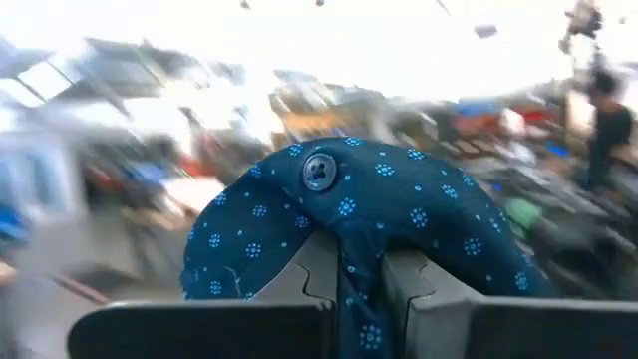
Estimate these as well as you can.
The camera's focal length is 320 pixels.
Which has the lower depth value, pixel (166, 170) or pixel (373, 248)? Of pixel (166, 170) and pixel (373, 248), the camera is closer to pixel (373, 248).
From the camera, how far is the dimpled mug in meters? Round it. The camera can't see the dimpled mug from here.
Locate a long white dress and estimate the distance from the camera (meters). I can't tell, because I don't see any long white dress.
How far is pixel (309, 117) from where the picture was taken in meters? Round it. Pixel (309, 117) lies at roughly 3.8 m from the camera.
